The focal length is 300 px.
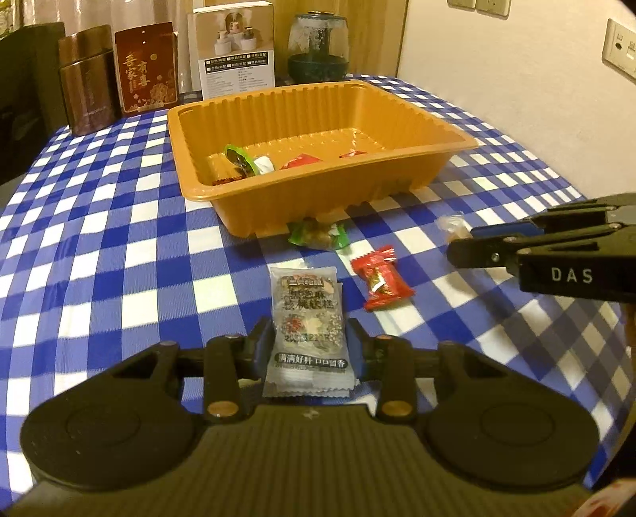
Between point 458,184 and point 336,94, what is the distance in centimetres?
19.9

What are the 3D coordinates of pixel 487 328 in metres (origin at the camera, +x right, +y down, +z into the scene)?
(0.126, 0.055, 0.178)

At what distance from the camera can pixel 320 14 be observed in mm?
441

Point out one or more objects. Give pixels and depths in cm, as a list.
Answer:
- ribbed orange plastic tray [253,115]: 33.1 cm
- grey printed snack sachet [307,329]: 14.6 cm

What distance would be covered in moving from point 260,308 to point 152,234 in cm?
12.3

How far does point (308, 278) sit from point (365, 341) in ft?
0.23

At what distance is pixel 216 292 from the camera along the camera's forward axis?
0.19 metres

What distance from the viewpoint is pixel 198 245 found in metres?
0.22

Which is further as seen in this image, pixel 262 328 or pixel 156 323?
pixel 156 323

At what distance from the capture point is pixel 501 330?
0.579 ft

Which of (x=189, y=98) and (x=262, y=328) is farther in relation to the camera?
(x=189, y=98)

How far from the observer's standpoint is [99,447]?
0.127ft

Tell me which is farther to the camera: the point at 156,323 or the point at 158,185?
the point at 158,185

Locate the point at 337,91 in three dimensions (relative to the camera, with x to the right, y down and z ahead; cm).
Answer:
(3.7, -21.6, 36.0)

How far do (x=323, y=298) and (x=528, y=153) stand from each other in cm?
52.5

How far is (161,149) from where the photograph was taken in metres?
0.34

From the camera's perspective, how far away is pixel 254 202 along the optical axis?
20.0 cm

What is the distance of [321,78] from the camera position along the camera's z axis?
1.716ft
